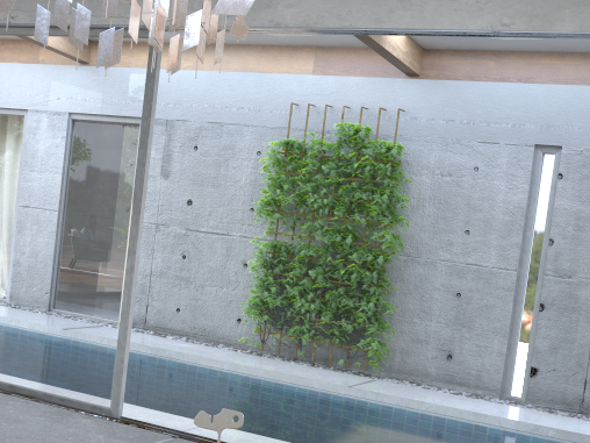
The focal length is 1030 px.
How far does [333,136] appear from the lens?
11.1 m

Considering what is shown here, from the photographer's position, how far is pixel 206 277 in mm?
11650

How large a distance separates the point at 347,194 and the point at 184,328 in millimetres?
2564

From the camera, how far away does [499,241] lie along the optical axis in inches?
404

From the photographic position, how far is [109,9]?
282 centimetres

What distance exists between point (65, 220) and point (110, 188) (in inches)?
18.0

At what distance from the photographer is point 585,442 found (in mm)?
8872

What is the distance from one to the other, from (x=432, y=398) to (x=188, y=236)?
355 centimetres

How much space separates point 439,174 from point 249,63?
102 inches

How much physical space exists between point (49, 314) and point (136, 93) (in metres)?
1.75

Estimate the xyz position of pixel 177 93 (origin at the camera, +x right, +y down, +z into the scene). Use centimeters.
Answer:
(-136, -147, 1192)

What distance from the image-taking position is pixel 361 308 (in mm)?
10535

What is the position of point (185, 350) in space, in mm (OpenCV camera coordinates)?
(-1157, 1361, 10775)

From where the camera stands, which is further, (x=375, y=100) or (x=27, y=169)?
(x=375, y=100)

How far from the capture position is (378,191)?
10604 millimetres

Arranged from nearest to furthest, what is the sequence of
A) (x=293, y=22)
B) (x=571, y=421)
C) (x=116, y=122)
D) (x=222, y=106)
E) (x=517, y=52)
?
(x=293, y=22) < (x=116, y=122) < (x=571, y=421) < (x=517, y=52) < (x=222, y=106)

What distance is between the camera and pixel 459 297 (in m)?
10.4

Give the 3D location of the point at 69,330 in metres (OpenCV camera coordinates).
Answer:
(-1.65, 0.79, 7.37)

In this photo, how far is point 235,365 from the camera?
10334 mm

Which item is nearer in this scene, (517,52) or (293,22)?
(293,22)

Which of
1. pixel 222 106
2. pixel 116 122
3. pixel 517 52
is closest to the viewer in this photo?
pixel 116 122

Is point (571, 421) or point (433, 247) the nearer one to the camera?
point (571, 421)

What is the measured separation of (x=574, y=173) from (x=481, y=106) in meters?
1.12
